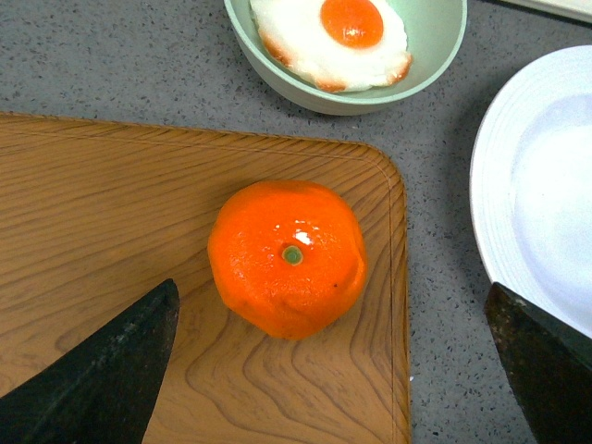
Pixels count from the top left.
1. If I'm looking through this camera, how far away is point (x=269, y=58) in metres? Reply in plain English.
That's 0.215 m.
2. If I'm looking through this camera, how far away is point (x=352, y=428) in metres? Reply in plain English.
That's 0.200 m.
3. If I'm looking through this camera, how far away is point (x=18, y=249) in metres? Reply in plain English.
That's 0.185 m.
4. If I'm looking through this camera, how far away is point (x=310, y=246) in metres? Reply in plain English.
That's 0.151 m.
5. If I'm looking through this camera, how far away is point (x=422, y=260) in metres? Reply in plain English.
That's 0.235 m.
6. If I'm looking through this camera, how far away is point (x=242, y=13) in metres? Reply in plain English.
That's 0.203 m.
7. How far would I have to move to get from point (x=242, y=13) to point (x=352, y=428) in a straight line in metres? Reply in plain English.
0.237 m or so.
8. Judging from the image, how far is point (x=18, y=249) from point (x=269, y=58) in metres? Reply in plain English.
Close to 0.169 m.
